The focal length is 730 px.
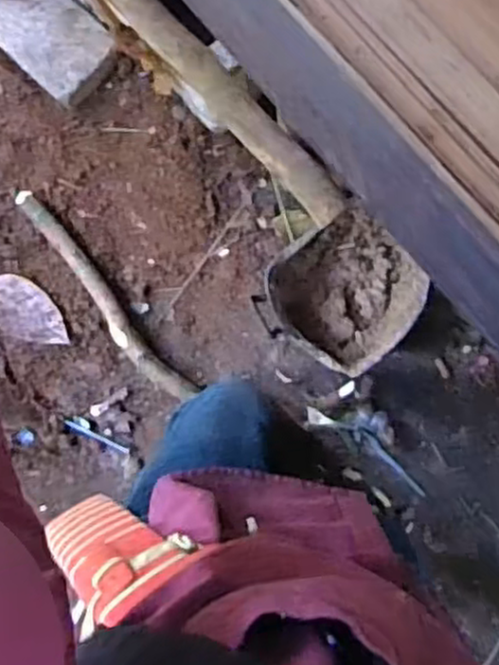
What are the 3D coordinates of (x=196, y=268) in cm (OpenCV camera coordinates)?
(-6.8, -8.6, 97.1)

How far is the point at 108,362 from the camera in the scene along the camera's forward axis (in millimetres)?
972

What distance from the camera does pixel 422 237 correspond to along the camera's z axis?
0.268 metres

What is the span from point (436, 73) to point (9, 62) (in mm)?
855

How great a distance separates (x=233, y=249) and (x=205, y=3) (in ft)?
2.294

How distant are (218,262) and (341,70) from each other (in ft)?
2.380

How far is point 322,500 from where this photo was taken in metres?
0.652

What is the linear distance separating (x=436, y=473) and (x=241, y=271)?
0.369m

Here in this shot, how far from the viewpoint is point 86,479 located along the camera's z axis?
0.997m

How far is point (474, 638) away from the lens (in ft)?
3.183

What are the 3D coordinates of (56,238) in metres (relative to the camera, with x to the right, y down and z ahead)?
(-0.241, -0.121, 0.943)

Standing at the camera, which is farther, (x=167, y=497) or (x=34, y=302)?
(x=34, y=302)

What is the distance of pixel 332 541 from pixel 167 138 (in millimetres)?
586

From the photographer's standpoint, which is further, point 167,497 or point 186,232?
point 186,232

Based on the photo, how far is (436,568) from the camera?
974 mm

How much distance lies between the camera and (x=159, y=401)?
981mm

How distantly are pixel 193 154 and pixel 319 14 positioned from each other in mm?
694

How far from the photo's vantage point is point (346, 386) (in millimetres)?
928

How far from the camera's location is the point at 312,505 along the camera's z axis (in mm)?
636

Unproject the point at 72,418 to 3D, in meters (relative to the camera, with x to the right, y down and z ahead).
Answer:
(-0.225, 0.107, 0.989)
